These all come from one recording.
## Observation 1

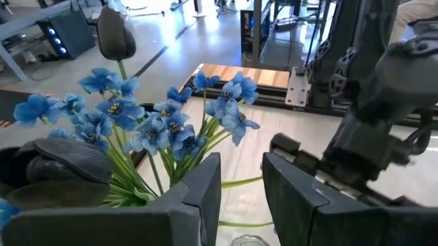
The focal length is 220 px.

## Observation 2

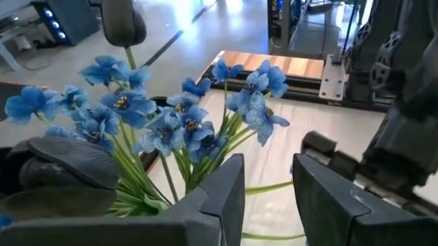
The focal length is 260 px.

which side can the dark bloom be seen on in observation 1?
Left

